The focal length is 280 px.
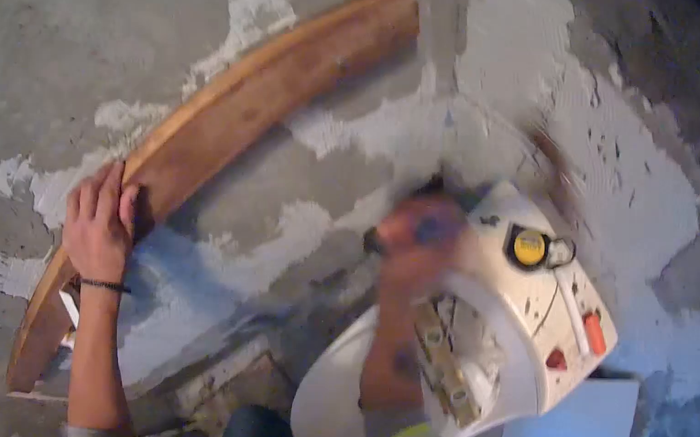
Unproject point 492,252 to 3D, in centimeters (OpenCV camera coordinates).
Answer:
(25.2, 5.8, 45.0)

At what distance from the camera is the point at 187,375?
887 millimetres

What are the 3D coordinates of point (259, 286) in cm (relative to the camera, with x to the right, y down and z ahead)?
(-24.0, 18.0, 71.0)

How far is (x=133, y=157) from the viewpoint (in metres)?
0.241

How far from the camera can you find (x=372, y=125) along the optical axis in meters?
0.518

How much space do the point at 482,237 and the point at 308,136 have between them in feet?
1.136

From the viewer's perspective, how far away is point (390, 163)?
0.665 m

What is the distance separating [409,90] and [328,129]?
192mm

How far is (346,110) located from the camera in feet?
1.461

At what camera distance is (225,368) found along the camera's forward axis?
38.13 inches

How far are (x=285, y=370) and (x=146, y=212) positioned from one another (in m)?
0.944

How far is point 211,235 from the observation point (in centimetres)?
46.0

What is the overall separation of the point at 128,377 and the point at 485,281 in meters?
1.127

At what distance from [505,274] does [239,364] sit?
3.405 ft

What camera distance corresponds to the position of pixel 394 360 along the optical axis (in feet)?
1.214

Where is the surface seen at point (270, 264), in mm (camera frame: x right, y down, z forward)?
(-198, 115, 675)

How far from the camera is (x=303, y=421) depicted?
53.3 centimetres
